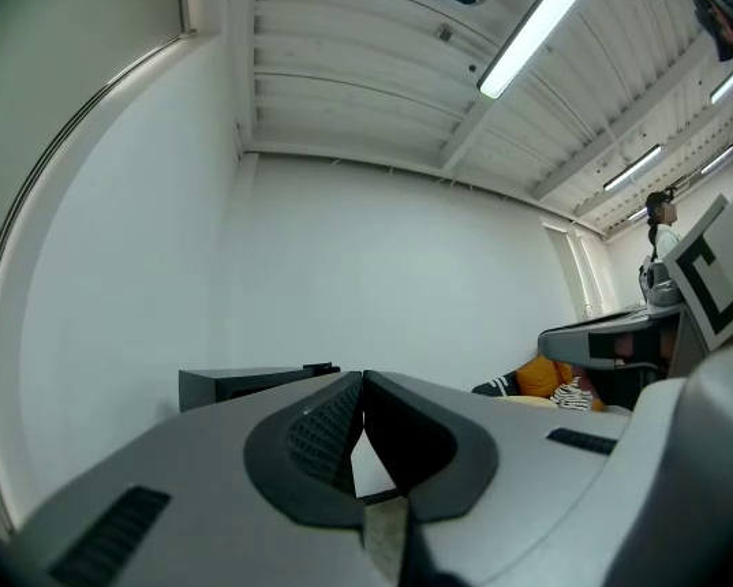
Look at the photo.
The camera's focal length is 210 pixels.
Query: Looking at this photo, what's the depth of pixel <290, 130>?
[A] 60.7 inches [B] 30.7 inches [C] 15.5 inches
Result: A
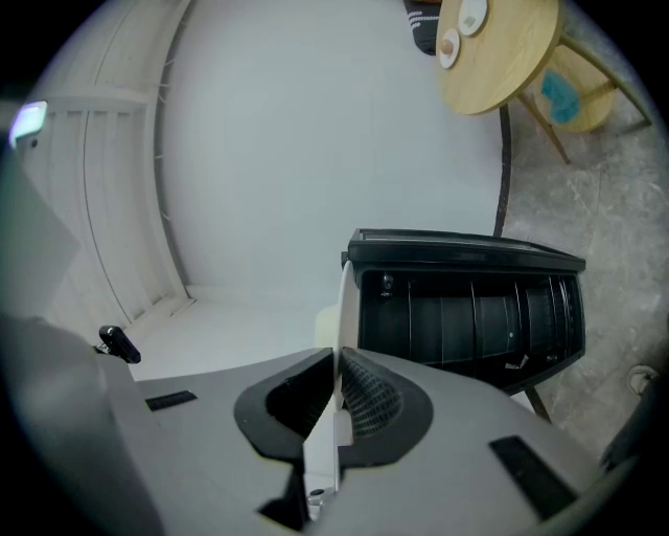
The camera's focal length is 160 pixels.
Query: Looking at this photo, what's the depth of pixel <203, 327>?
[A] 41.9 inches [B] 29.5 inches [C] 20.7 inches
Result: A
